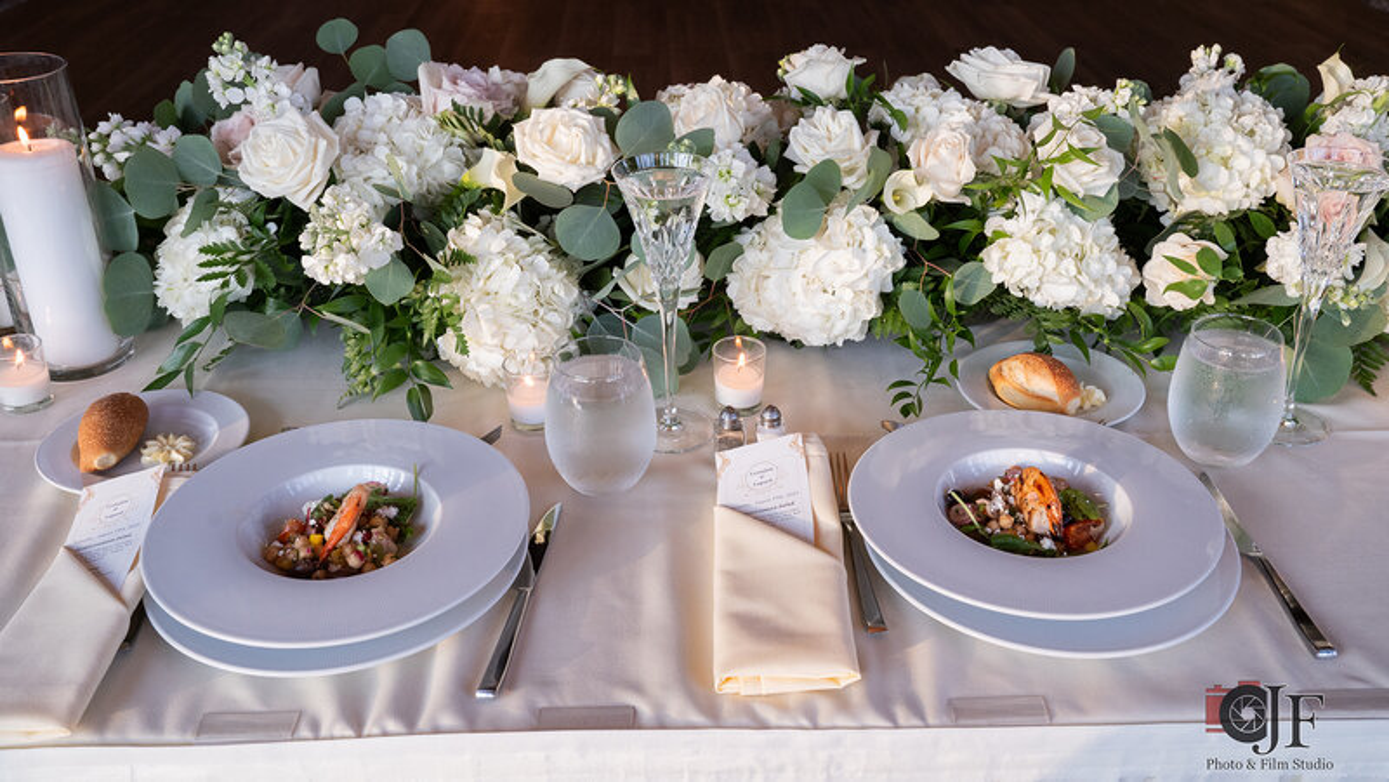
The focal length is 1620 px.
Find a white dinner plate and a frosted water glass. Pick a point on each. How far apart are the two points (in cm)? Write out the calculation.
White dinner plate: at (311, 470), depth ~ 126.7 cm
Frosted water glass: at (599, 416), depth ~ 121.0 cm
Difference in the image plane ~ 23.2 cm
Depth difference = 126.7 - 121.0 = 5.7 cm
Straight-line distance = sqrt(difference in the image plane**2 + depth difference**2) = sqrt(23.2**2 + 5.7**2) = 23.9 cm
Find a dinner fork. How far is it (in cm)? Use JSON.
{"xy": [856, 548], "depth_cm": 121.2}
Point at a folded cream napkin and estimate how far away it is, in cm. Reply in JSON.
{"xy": [783, 598], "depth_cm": 113.4}
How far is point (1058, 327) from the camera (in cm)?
148.8
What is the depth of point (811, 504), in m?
1.228
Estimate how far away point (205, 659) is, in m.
1.082
